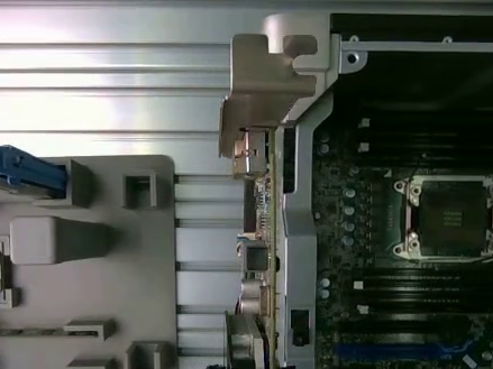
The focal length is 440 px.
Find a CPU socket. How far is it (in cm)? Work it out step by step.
Pixel: (452, 214)
Edge pixels: (449, 175), (449, 261)
Size in pixels = 261 - 175 = 86 px
True size: about 7.6 cm
Distance from the camera = focal length * true size / size in pixels = 440 * 7.6 / 86 = 38.9 cm
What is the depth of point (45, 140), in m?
0.41
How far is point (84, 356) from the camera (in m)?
0.41
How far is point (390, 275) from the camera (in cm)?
38.7
